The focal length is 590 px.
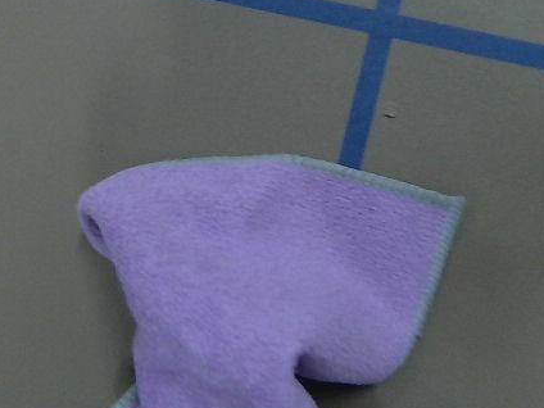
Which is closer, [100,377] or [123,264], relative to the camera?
[123,264]

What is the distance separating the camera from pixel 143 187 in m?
0.228

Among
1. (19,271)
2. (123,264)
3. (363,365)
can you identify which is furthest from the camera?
(19,271)

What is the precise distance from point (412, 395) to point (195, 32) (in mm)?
182

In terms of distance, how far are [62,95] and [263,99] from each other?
0.091 metres

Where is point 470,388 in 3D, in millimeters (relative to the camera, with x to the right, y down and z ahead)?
(83, 77, 259)

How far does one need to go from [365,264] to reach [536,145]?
8.7cm

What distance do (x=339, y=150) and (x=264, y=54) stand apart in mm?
53

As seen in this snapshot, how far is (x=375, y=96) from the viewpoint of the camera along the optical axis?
0.253 m

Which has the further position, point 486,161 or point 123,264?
point 486,161

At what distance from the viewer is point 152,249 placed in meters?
0.212

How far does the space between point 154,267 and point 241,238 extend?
1.54 inches

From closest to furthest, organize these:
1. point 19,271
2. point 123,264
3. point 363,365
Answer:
point 123,264 → point 363,365 → point 19,271

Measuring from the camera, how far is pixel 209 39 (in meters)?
0.255

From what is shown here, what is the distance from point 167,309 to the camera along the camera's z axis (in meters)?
0.202

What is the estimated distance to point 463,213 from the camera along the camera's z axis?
255 millimetres

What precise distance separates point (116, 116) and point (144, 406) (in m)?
0.122

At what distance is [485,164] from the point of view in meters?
0.253

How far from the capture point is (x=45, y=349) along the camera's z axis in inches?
10.53

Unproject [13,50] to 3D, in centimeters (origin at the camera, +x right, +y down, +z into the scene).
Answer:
(-11.7, -6.9, 26.0)

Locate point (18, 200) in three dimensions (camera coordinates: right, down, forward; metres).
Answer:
(-0.115, -0.001, 0.264)

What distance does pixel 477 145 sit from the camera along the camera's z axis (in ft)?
0.828
